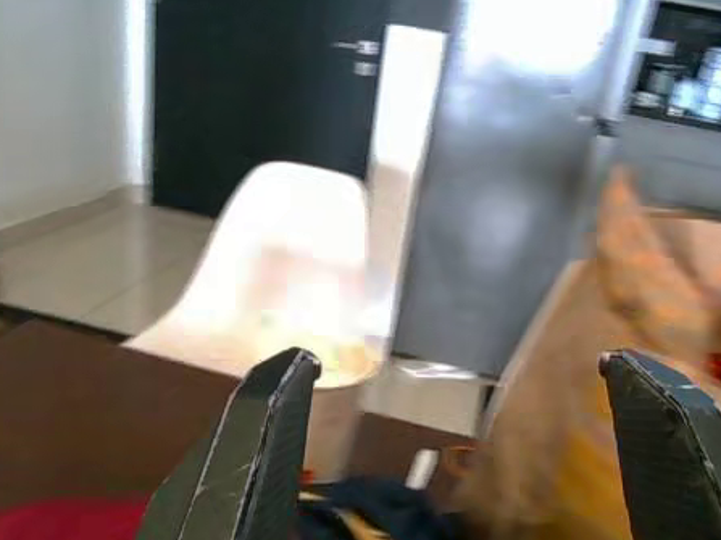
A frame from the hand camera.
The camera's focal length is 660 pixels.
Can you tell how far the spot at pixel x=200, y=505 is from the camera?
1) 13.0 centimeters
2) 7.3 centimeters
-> 2)
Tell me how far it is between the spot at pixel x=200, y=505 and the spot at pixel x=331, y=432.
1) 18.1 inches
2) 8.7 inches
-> 1)
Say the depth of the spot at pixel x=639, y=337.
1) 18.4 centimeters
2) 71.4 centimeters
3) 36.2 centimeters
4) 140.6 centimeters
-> 3)
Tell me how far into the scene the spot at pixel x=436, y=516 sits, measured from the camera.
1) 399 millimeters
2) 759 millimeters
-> 1)
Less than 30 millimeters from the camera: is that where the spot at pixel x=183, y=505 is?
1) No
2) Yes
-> 1)
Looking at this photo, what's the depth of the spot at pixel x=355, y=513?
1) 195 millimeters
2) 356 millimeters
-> 2)
